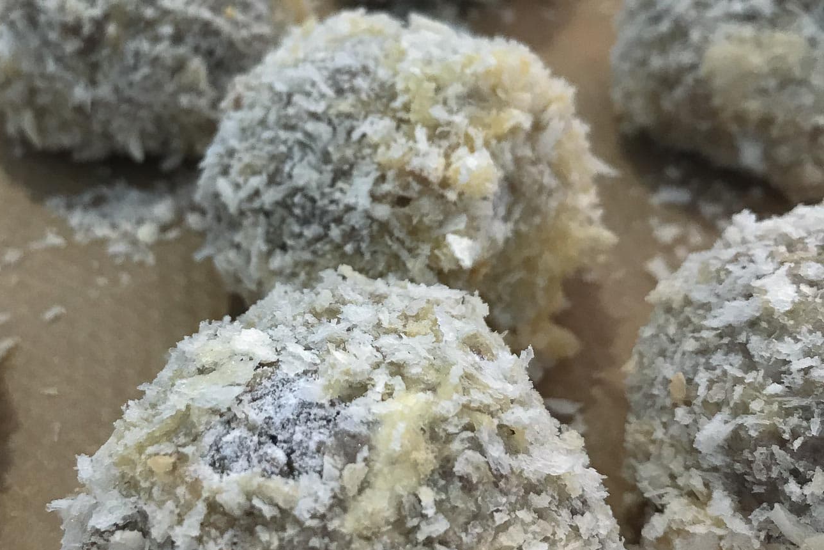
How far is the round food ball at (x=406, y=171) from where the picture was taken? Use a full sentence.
Relative to the camera, the round food ball at (x=406, y=171) sits at a depth of 15.1 centimetres.
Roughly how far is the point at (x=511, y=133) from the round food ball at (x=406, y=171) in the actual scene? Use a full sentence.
The point at (x=511, y=133) and the round food ball at (x=406, y=171) are 1.4 centimetres apart.
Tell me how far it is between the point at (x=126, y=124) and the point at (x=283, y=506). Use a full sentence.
The actual distance between the point at (x=126, y=124) and the point at (x=283, y=506) is close to 7.6 centimetres.
